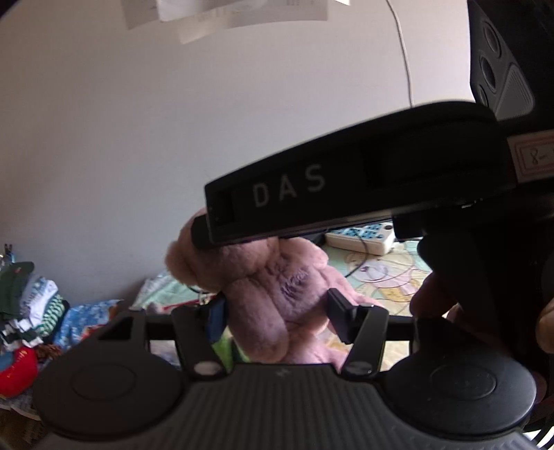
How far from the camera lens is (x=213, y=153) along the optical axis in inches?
23.29

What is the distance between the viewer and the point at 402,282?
45.6cm

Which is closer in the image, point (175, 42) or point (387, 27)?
point (175, 42)

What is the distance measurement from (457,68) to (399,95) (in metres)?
0.300

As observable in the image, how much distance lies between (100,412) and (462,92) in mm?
1000

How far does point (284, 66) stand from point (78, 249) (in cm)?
78.1

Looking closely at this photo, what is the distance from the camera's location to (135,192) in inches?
23.00

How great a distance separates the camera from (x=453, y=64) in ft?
1.907

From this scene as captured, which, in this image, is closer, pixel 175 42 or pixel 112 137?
pixel 175 42

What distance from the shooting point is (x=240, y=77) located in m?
0.529

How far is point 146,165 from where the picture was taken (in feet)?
1.861

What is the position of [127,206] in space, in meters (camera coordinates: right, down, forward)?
(-0.423, -0.062, 0.593)

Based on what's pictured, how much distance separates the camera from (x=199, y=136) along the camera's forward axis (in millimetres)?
568

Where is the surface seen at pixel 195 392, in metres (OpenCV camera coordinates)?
(-0.021, 0.038, 0.049)

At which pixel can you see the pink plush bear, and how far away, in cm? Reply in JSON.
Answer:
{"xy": [277, 287], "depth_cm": 12.9}

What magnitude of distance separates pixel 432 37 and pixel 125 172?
985mm

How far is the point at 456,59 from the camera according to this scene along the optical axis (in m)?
0.572

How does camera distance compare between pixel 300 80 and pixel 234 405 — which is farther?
pixel 300 80
